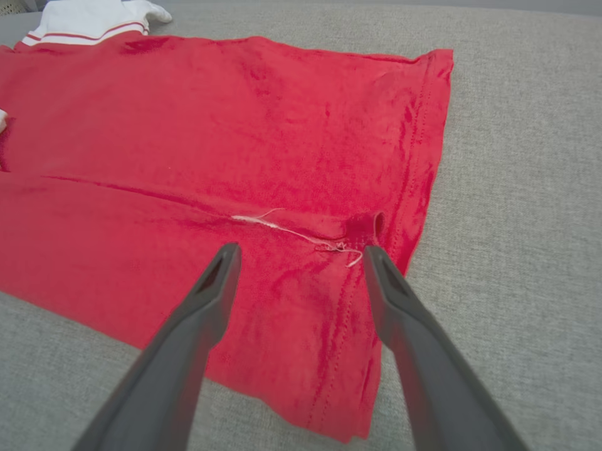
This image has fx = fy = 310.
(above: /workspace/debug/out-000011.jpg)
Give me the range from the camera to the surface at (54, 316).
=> About 162 mm.
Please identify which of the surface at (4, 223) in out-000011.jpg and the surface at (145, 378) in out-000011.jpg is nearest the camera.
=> The surface at (145, 378) in out-000011.jpg.
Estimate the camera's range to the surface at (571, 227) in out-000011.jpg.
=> About 154 mm.
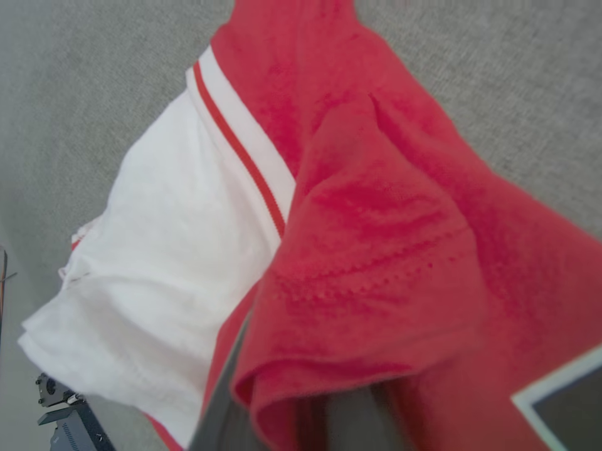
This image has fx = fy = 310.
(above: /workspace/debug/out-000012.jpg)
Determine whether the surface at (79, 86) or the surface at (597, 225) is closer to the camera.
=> The surface at (597, 225).
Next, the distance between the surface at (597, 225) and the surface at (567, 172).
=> About 15 mm.
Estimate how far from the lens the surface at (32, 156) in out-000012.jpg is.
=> About 187 mm.
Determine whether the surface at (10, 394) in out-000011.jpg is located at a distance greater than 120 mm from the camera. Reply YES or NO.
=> YES.
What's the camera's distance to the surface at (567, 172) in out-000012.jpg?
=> About 78 mm.
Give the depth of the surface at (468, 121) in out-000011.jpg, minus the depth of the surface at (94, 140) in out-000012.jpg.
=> 33 mm.
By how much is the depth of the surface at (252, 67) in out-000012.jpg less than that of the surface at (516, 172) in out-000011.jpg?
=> 65 mm.
